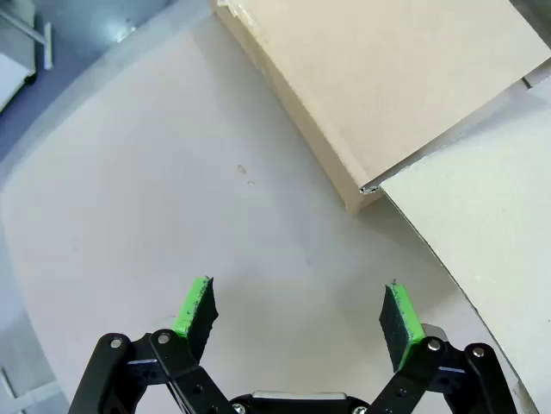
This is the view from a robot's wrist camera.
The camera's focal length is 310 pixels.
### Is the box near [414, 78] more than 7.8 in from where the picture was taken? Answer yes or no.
No.

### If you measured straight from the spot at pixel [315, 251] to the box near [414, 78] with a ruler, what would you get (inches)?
5.8 in.

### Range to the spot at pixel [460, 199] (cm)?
11.3 cm.

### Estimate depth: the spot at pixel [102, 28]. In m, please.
1.407 m.

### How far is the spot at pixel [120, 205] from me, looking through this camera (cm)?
26.9 cm.

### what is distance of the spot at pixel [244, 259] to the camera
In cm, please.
24.4 cm.

